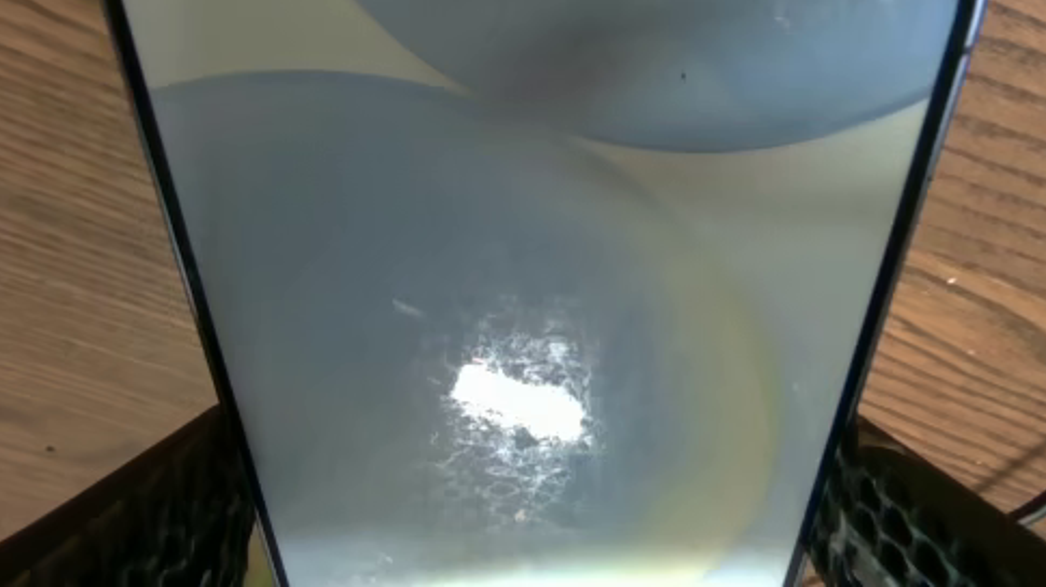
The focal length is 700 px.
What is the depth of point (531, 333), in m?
0.077
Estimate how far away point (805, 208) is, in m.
0.068
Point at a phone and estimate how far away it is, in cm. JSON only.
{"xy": [540, 113], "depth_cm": 6.4}
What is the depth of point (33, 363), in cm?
19.7
